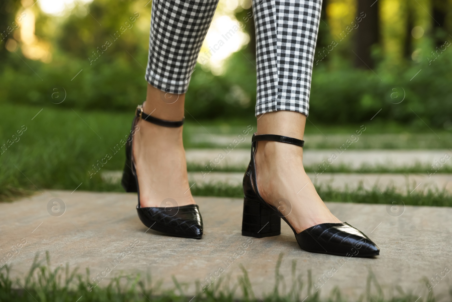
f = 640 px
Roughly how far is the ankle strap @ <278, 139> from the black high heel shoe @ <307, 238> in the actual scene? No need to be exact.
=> 6 inches
